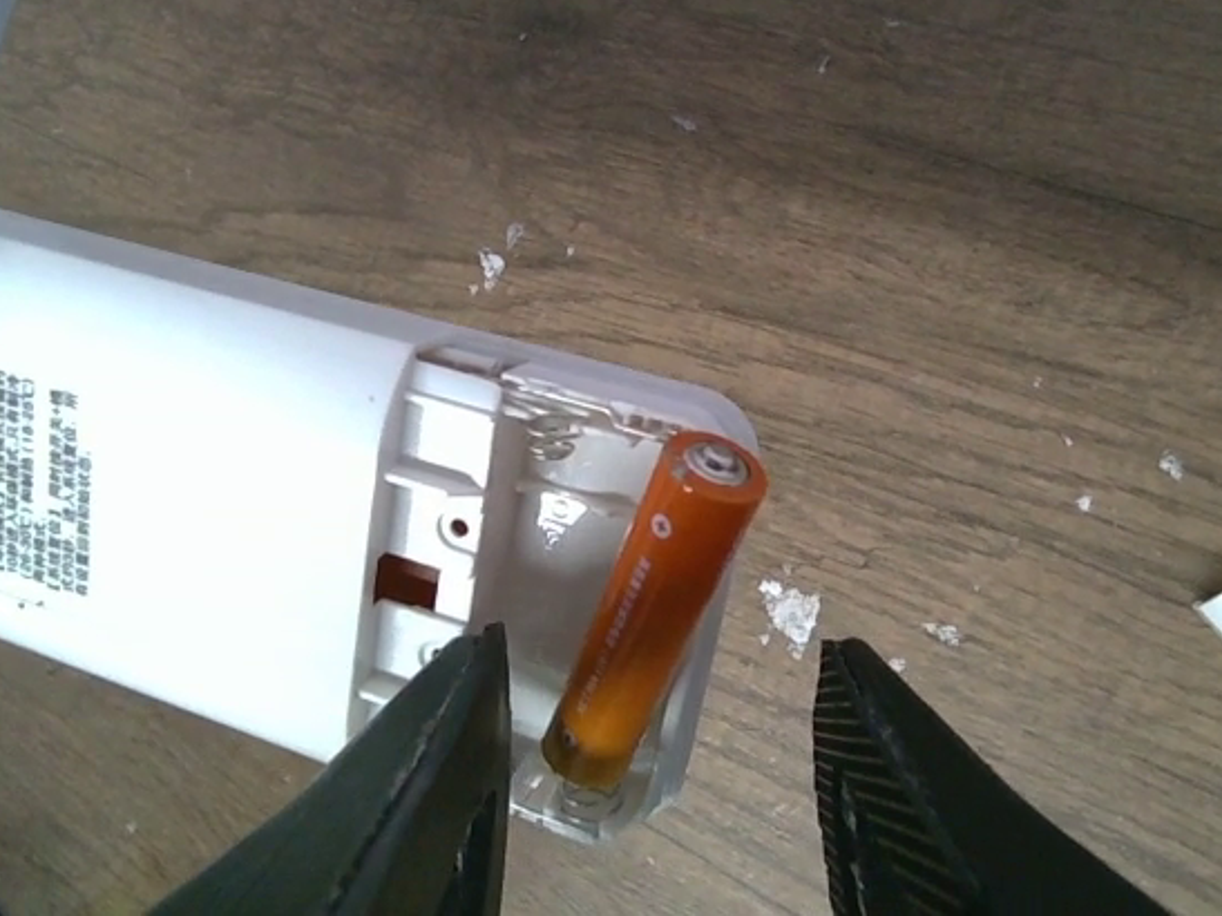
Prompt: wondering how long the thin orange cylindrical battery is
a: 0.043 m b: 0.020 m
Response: a

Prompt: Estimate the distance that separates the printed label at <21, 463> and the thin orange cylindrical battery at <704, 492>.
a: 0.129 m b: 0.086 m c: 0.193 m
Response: b

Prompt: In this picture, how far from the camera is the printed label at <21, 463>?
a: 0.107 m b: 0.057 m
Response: a

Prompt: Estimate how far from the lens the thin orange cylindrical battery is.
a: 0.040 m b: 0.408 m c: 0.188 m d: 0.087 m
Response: d

